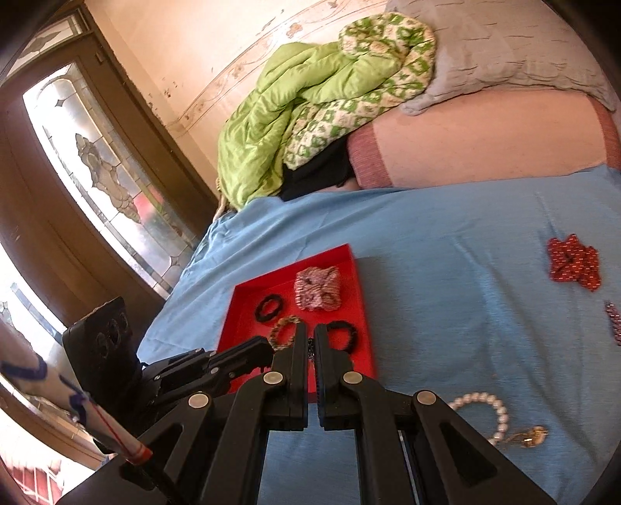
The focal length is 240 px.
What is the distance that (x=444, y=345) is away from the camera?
0.23 metres

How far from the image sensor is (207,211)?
3.832ft

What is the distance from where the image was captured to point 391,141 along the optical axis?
1.514 feet

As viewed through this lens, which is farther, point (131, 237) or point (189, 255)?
point (189, 255)

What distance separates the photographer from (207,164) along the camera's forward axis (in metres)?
1.13

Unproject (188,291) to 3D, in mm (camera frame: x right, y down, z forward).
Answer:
(-314, 62, 578)

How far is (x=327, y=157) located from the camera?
23.60 inches

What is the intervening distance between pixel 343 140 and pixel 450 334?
20.47 inches

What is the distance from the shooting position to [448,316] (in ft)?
0.81

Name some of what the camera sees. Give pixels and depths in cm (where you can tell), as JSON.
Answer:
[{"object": "gold charm", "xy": [528, 435]}, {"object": "dark beaded strip", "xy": [613, 323]}, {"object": "pearl bracelet", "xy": [485, 408]}, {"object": "thin dark chain", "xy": [311, 348]}, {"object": "red tray", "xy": [243, 307], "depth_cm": 44.6}, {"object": "glass door", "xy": [101, 175]}]

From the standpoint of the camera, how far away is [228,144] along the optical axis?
0.69 m

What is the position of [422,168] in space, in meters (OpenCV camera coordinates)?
(0.261, -0.223, 0.456)

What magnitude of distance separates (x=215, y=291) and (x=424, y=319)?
0.44 m

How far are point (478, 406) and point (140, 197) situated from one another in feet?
4.17

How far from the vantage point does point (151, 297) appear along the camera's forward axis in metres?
0.91

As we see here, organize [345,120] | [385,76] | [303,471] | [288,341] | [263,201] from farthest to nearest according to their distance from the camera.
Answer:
[263,201] → [345,120] → [385,76] → [288,341] → [303,471]

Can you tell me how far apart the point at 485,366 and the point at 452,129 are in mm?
456
